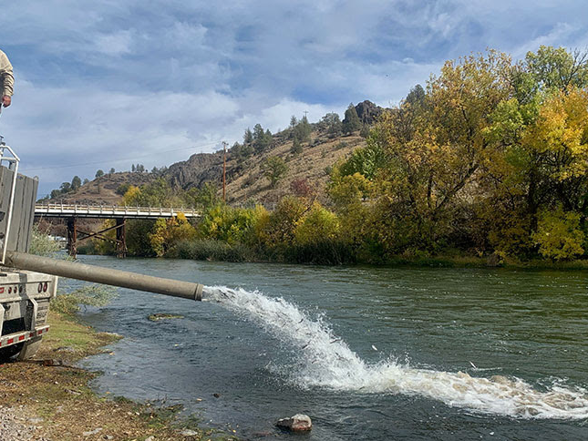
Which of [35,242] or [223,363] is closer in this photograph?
[223,363]

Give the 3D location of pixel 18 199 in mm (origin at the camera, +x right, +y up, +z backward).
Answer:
(-4166, 310, -7583)

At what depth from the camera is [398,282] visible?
80.2 feet

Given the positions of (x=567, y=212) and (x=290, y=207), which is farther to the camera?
(x=290, y=207)

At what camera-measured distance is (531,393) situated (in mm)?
7742

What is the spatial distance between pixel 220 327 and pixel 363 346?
13.1ft

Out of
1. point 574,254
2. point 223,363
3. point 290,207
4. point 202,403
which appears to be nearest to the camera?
point 202,403

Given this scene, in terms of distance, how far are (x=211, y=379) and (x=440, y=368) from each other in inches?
156

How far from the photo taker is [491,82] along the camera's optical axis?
39.2 meters

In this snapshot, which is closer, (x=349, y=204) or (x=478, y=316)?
(x=478, y=316)

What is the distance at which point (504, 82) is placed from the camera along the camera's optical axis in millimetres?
39706

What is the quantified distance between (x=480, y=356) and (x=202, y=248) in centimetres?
4483

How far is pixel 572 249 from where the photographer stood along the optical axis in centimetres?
3262

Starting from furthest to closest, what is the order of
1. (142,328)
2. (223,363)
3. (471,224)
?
(471,224), (142,328), (223,363)

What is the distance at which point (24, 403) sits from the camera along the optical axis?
6.01 meters

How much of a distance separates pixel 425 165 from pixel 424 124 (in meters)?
3.53

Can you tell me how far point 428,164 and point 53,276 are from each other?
3425 centimetres

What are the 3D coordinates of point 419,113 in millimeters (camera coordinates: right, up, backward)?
(10076, 8605, -41913)

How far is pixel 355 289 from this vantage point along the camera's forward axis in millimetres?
21468

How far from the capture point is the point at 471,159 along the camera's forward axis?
38.8 m

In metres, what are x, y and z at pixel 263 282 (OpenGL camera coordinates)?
(-1.54, -3.04, -25.33)

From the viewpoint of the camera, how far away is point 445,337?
11798 millimetres

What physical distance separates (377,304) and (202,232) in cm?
4460
